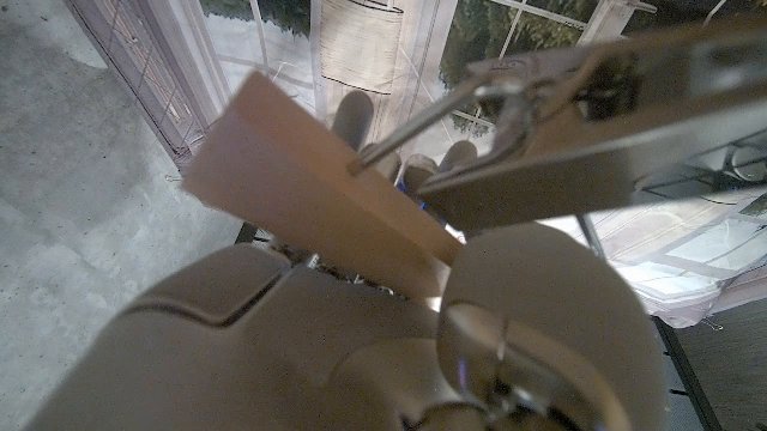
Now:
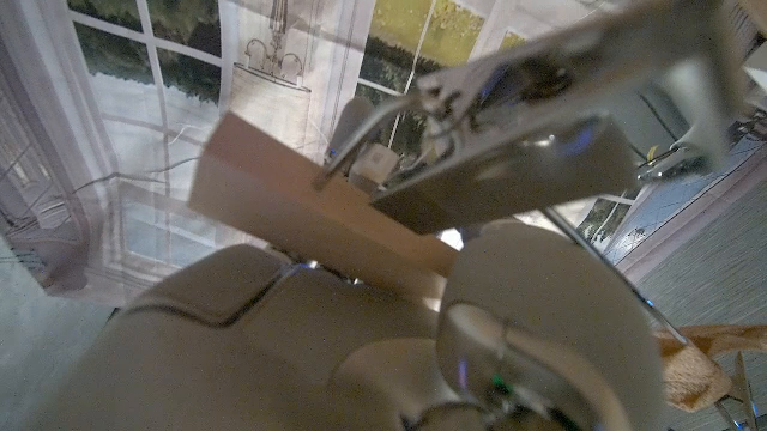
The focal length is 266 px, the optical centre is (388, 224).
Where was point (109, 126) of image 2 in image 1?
[224, 67]
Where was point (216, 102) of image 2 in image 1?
[307, 35]
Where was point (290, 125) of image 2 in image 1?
[379, 56]
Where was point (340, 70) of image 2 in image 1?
out of view
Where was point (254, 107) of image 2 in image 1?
[343, 38]
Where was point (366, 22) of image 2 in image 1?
out of view
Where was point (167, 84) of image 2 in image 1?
[264, 19]
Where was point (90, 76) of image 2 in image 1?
[205, 17]
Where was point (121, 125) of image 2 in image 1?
[233, 65]
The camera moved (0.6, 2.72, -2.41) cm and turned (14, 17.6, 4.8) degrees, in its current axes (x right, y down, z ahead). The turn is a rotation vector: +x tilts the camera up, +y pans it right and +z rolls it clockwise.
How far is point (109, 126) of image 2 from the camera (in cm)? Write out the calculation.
Same point in image 1: (224, 67)
Lens distortion: small, but non-square pixels can throw off triangulation
Depth by eye ≈ 41.9 cm
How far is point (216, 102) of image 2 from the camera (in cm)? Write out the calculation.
Same point in image 1: (307, 35)
Lens distortion: small, but non-square pixels can throw off triangulation
Depth by eye ≈ 40.5 cm
